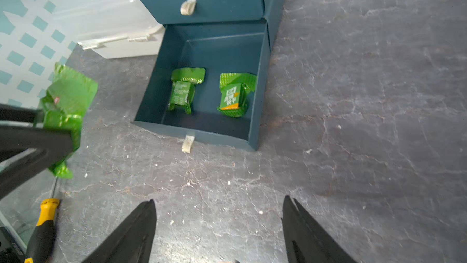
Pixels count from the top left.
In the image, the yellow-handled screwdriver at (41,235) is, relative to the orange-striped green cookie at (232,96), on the left.
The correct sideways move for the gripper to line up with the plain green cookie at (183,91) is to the left.
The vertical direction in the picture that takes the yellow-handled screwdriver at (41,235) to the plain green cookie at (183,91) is up.
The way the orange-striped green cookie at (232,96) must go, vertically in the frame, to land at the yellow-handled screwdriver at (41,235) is down.
